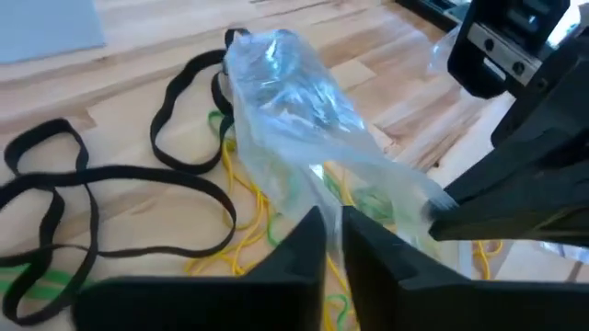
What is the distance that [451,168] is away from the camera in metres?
0.304

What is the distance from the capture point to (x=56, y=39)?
0.281 m

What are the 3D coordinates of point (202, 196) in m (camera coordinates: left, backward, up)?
(0.073, -0.230, -0.022)

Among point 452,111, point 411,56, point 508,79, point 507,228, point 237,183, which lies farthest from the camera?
point 411,56

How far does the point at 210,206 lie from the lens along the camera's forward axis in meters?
0.226

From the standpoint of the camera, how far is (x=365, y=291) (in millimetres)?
73

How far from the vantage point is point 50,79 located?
0.269 metres

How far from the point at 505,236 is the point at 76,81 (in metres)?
0.344

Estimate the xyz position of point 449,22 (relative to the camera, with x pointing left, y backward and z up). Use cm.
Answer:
(-25.3, -49.2, 24.3)

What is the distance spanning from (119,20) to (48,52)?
90 millimetres

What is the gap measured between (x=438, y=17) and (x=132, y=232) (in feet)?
1.804

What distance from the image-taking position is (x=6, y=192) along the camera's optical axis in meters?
0.196

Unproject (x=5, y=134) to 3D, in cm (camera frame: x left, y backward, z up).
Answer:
(22.5, -22.8, 2.6)

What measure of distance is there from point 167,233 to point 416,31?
475mm

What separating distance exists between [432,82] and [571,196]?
1.127 feet

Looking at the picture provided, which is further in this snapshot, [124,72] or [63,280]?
[124,72]

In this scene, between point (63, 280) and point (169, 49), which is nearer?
point (63, 280)

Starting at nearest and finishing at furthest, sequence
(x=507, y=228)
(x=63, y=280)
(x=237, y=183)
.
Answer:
(x=507, y=228)
(x=63, y=280)
(x=237, y=183)

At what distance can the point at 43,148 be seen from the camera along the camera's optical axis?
8.93 inches

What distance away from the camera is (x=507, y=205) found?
0.093 m

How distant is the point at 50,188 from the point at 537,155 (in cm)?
27.2

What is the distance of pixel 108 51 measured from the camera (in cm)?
30.7

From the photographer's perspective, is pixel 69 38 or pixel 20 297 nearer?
pixel 20 297
